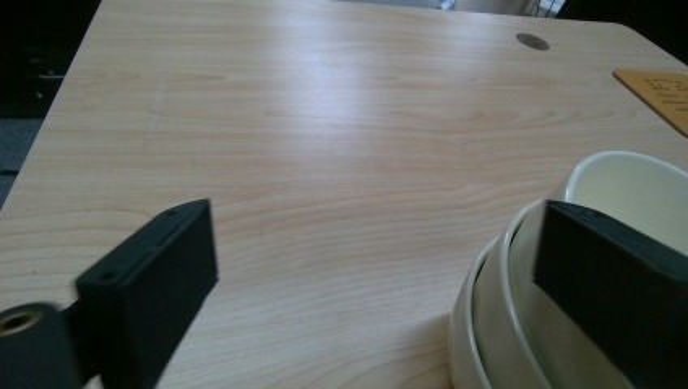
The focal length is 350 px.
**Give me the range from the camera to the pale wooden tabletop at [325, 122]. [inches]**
12.0 in

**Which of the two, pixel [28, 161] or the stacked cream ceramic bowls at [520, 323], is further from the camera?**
pixel [28, 161]

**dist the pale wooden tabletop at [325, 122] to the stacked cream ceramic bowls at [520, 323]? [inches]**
9.3 in

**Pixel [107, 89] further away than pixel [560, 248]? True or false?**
true

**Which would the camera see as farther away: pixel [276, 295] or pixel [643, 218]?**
pixel [276, 295]

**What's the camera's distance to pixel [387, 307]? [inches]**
8.2 in

